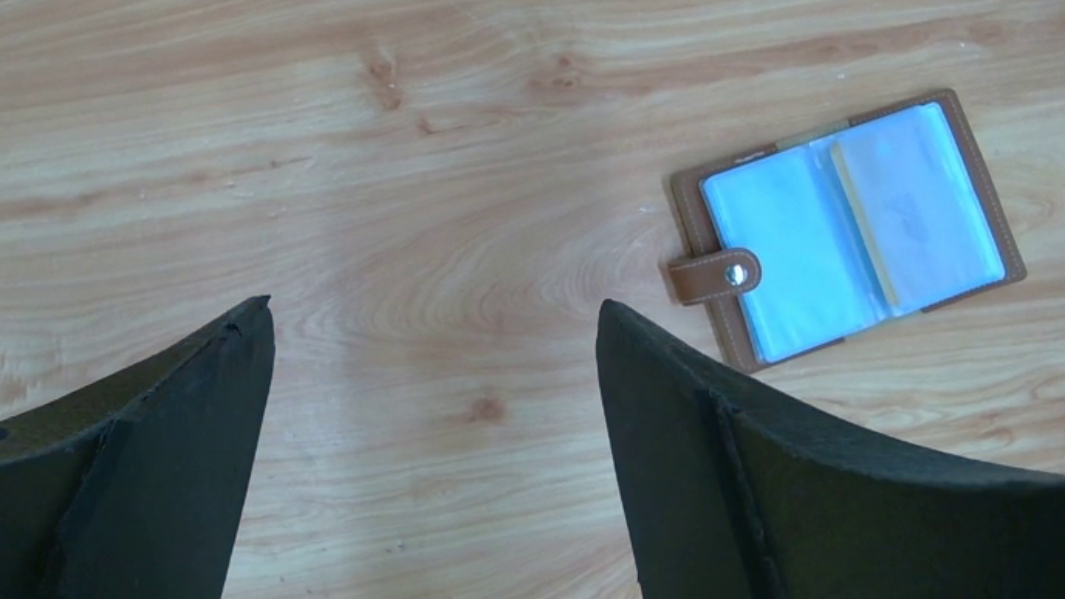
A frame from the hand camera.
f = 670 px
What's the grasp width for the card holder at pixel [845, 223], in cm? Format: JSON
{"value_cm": 9.8}
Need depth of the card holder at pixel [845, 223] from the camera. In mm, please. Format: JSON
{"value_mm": 326}
